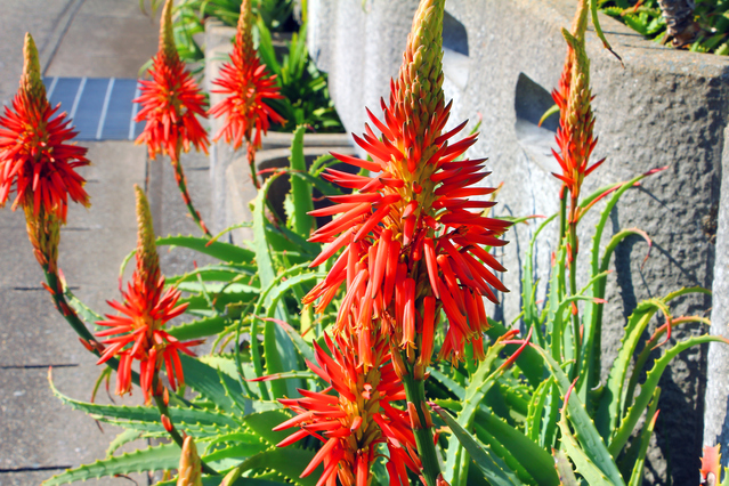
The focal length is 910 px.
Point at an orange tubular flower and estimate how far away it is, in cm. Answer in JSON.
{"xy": [145, 320], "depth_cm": 95.3}
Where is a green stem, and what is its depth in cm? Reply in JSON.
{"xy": [77, 320], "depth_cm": 100.5}
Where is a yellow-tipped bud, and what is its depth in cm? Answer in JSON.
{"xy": [146, 242], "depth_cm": 91.2}
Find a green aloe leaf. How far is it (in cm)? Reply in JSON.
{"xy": [200, 327], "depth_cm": 129.0}
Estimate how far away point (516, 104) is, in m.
1.250
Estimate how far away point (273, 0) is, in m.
2.779
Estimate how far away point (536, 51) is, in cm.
116.8
